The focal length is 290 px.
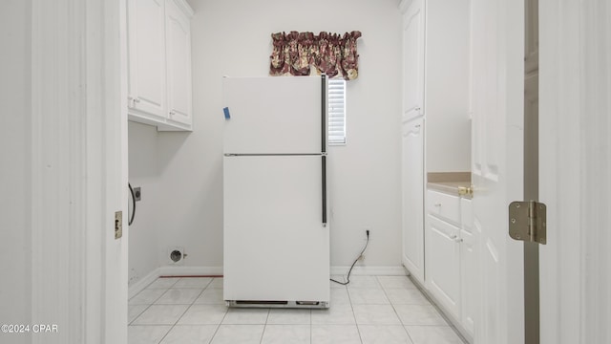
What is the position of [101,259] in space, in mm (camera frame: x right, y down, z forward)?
(-383, 164, 537)

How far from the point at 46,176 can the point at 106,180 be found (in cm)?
9

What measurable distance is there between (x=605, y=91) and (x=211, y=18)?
2916mm

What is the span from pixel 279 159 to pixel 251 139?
9.3 inches

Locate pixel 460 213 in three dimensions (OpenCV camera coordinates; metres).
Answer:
(0.88, 0.24, 1.62)

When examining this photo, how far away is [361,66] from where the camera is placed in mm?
2686

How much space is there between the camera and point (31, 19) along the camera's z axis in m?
0.45

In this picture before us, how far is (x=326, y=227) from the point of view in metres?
2.00

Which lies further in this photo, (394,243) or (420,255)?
(394,243)

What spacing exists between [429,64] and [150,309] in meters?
2.73

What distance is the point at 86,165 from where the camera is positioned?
1.66ft

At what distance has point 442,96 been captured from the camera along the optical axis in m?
2.12

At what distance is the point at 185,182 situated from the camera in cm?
272

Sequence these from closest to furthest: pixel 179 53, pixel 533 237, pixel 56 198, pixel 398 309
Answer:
pixel 56 198, pixel 533 237, pixel 398 309, pixel 179 53

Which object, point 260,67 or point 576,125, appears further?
point 260,67

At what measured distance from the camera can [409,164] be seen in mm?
2479

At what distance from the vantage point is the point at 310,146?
2.00 meters

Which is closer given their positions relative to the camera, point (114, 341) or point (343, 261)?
point (114, 341)

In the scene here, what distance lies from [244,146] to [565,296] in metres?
1.80

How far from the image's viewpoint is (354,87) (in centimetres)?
269

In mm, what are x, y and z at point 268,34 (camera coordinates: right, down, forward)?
(-345, -1288, 2684)

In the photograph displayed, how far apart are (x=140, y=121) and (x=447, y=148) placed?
2.36 metres

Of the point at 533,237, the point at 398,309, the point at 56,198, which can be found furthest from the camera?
the point at 398,309
